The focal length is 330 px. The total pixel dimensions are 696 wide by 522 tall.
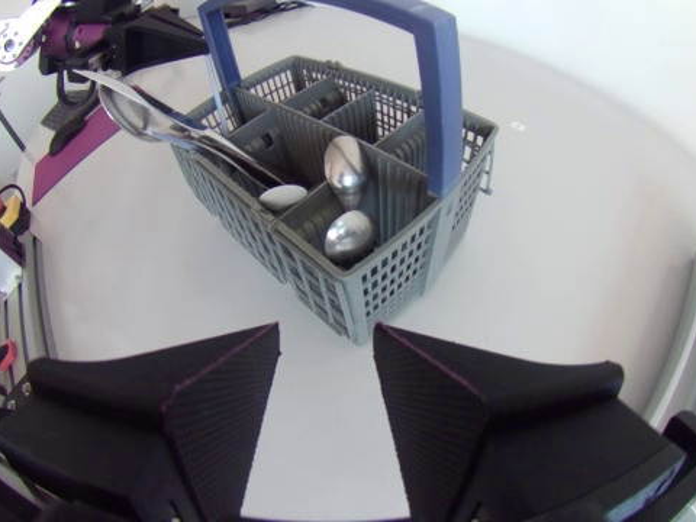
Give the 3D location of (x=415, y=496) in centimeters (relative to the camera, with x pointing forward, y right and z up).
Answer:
(8.8, 2.4, -7.9)

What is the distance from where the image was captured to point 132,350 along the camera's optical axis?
0.258 meters

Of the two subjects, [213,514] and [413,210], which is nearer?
[213,514]

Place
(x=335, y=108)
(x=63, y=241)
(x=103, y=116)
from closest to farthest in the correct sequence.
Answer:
1. (x=335, y=108)
2. (x=63, y=241)
3. (x=103, y=116)

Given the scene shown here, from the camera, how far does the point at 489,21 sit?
0.494 meters

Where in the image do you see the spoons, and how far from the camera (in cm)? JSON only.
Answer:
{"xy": [344, 166], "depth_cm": 18.5}

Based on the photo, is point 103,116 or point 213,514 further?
point 103,116

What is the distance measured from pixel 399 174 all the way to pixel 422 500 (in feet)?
0.521

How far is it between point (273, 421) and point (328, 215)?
0.507 ft

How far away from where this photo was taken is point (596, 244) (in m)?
0.265

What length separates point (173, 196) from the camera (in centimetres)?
36.4

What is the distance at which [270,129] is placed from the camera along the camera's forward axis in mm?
248

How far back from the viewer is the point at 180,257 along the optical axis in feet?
1.020

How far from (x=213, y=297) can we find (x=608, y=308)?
0.363m

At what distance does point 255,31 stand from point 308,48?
28.5 cm

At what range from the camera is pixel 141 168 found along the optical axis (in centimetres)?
41.1

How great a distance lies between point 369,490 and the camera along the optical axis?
0.187 metres

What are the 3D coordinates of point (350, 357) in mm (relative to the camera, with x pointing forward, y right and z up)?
(242, 2, -73)
